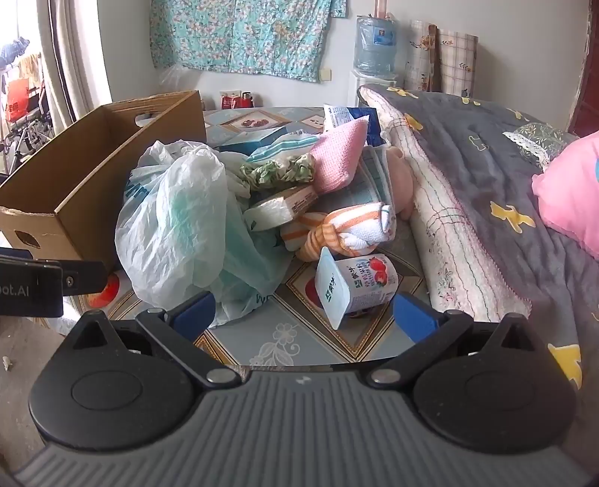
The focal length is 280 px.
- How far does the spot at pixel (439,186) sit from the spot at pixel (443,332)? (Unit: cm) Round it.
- 30 cm
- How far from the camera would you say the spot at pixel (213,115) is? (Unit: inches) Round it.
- 26 in
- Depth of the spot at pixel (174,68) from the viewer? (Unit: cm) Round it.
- 160 cm
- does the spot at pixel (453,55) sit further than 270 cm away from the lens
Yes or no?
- no
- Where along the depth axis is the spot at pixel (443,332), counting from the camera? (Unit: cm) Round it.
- 7 cm
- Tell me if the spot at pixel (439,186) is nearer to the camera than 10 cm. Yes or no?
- no
